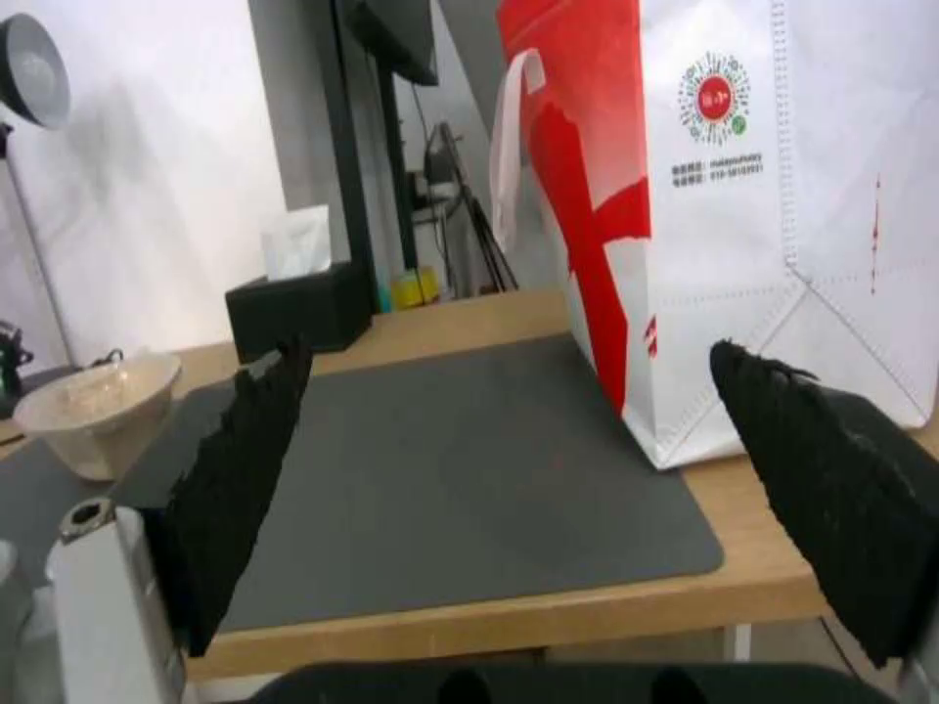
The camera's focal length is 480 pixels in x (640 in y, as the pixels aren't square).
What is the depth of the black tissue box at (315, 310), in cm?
78.3
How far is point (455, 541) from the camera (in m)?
0.35
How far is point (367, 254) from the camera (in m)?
1.04
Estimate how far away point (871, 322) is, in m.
0.33
